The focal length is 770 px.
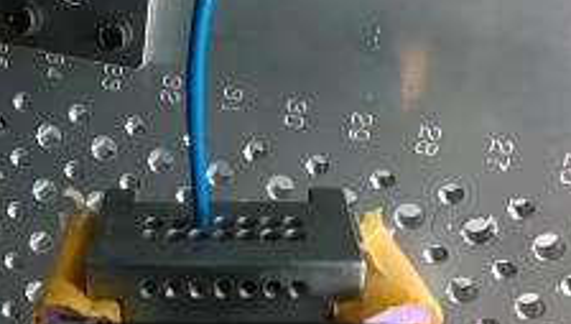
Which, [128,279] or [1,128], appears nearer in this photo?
[128,279]

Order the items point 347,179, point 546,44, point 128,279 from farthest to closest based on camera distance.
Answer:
point 347,179
point 546,44
point 128,279

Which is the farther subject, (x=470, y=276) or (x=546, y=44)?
(x=470, y=276)

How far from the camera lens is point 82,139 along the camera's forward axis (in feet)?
0.818

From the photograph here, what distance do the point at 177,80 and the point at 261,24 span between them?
0.106 feet

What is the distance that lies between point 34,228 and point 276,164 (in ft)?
0.298

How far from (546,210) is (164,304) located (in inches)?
6.13

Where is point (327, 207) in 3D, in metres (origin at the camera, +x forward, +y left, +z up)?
(0.117, -0.006, -0.007)

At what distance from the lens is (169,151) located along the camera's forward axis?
0.807 feet

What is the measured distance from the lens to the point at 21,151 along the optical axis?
0.257 meters

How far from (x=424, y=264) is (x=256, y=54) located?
83 mm

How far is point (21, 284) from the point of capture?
0.272m

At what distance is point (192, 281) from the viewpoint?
0.107 meters

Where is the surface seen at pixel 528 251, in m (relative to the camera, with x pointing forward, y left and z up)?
(0.238, -0.072, -0.026)

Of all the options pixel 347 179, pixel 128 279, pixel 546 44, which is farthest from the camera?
pixel 347 179

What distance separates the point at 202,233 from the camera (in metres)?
0.111

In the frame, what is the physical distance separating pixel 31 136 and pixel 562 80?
0.541 feet

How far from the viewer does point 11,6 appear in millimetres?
233

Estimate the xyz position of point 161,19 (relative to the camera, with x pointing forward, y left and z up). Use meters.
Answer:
(0.232, 0.038, 0.044)

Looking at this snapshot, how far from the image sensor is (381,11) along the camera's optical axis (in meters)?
0.221

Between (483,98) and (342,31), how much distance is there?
0.044 meters

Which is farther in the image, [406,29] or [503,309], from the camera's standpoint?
[503,309]

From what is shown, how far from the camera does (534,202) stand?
233mm
